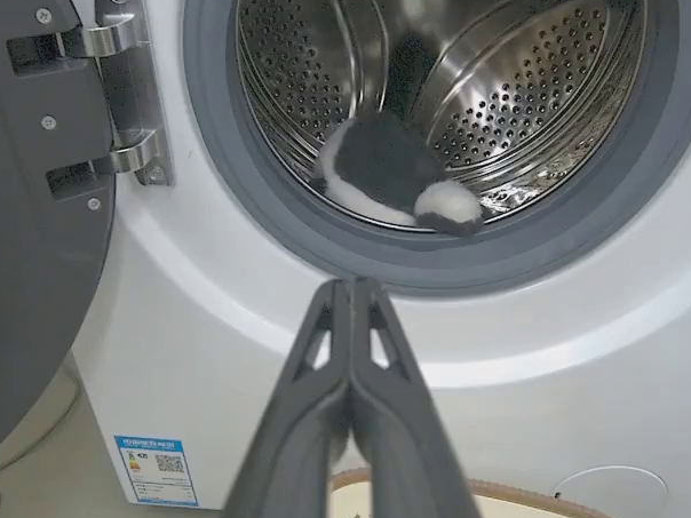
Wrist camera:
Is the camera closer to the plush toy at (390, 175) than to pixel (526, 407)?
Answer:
No.
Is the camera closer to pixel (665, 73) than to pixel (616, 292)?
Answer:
Yes.
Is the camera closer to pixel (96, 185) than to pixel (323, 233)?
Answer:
Yes.
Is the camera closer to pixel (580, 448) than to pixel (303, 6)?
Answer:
Yes.
